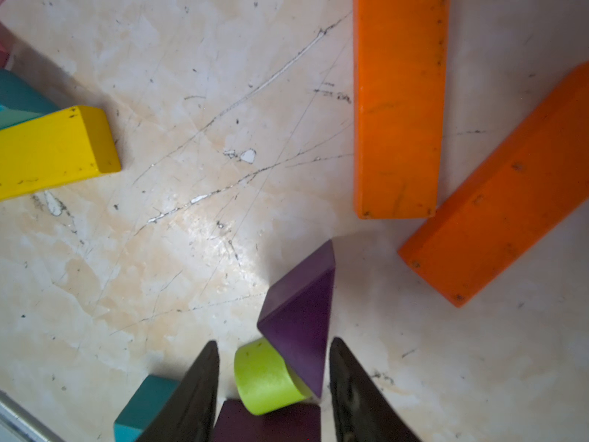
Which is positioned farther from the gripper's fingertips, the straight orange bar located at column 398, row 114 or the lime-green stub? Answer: straight orange bar
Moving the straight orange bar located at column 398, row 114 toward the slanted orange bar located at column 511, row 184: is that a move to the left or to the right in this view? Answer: right
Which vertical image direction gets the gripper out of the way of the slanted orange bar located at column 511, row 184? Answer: down
